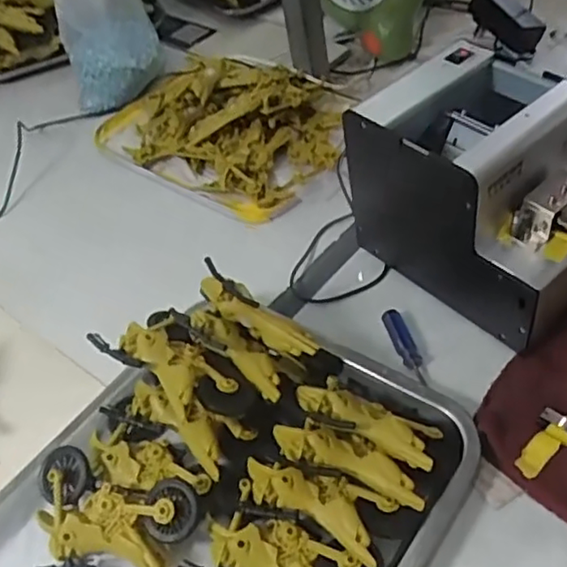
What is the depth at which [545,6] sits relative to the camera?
2.826 feet

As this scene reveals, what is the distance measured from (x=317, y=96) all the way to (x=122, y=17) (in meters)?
0.227

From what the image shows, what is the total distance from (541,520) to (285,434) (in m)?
0.171

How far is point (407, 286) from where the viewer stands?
513mm

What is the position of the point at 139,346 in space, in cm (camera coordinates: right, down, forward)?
(-9.6, 4.4, 43.6)

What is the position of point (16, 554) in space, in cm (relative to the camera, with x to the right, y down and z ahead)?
(-17.2, 17.7, 41.8)

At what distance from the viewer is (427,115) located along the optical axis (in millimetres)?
456

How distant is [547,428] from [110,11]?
618 mm

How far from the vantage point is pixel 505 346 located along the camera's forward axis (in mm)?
454

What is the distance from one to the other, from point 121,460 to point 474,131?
0.336 m

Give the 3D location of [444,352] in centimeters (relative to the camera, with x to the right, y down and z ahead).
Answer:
(12.5, 5.4, 46.8)

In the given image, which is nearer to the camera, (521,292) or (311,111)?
(521,292)

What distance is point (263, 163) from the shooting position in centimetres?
63.1

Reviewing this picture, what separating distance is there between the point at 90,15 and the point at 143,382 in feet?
1.442

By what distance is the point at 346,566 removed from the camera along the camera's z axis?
36.0cm

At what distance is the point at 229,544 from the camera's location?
373mm

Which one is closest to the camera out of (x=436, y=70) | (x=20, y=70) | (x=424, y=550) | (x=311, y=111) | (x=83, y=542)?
(x=424, y=550)

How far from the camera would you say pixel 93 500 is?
0.405m

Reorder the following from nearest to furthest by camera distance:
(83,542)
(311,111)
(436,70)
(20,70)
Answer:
(83,542)
(436,70)
(311,111)
(20,70)

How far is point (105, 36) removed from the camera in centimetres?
71.7

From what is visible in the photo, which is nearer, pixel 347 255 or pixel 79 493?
pixel 79 493

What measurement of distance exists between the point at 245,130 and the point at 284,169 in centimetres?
6.1

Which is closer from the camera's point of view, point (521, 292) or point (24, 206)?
point (521, 292)
